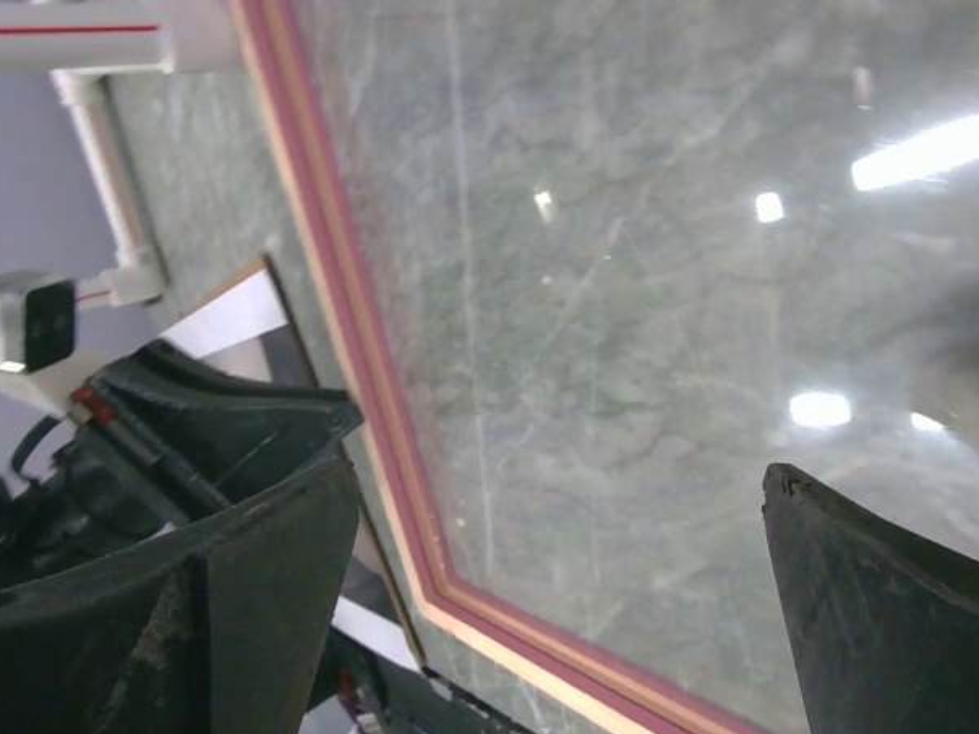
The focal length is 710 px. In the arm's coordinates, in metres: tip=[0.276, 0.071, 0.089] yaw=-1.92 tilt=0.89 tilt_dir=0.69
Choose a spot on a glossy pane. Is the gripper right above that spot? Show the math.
Glossy pane: pixel (675, 187)
Spot straight below the gripper: (771, 366)
Offset right in the picture ≈ -0.037 m
Offset up in the picture ≈ 0.044 m
Picture right, in the arm's axes = (cos(yaw), sin(yaw)) = (cos(-1.92), sin(-1.92)) = (-0.342, -0.940)
Picture up, in the arm's axes = (-sin(yaw), cos(yaw)) = (0.940, -0.342)
Move = offset right × picture right + offset up × picture up = -0.037 × (-0.342, -0.940) + 0.044 × (0.940, -0.342) = (0.054, 0.020) m
Goal = tip + move = (0.276, 0.071) + (0.054, 0.020) = (0.330, 0.091) m
Length of the move = √(0.054² + 0.020²) = 0.058 m
Lined up (within 0.02 m)? 0.058 ≥ 0.02, so no
